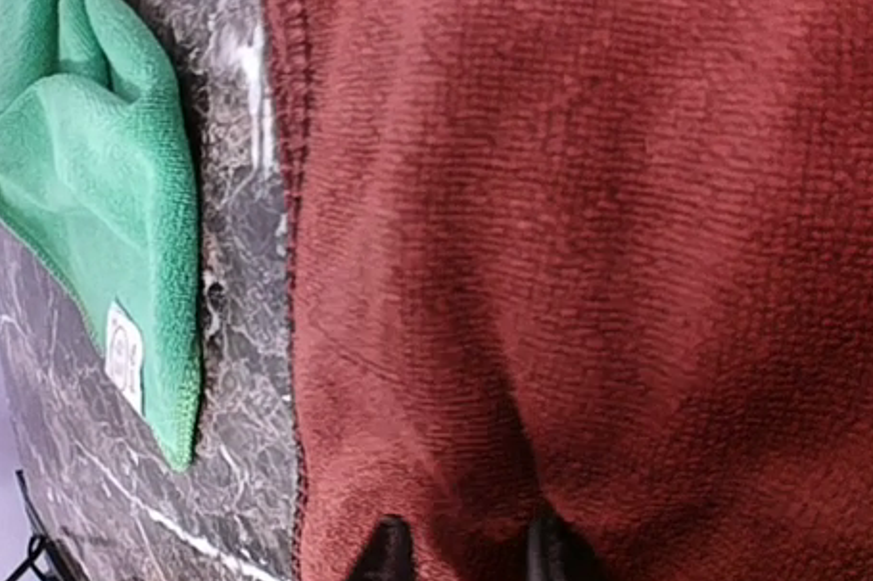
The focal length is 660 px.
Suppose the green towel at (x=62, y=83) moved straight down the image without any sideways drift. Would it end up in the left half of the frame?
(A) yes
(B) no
A

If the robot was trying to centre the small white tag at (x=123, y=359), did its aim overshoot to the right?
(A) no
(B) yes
B

